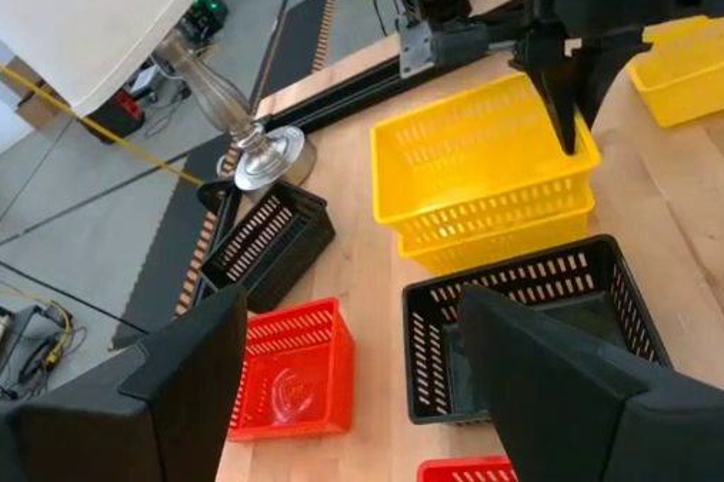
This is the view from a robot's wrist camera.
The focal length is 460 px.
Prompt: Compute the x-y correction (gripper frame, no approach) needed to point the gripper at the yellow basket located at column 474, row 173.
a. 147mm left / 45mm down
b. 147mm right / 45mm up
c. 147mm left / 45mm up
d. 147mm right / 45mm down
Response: d. 147mm right / 45mm down

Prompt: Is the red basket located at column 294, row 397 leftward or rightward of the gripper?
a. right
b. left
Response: b. left

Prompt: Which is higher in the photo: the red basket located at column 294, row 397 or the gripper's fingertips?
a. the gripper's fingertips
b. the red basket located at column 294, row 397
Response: a. the gripper's fingertips

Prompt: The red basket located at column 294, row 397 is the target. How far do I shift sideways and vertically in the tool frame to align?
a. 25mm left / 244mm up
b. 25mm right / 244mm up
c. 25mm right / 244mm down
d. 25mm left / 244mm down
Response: d. 25mm left / 244mm down

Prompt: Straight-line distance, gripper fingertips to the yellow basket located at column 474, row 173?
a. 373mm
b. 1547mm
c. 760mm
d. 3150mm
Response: a. 373mm

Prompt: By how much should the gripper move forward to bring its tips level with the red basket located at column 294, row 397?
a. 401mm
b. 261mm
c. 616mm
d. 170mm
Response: b. 261mm

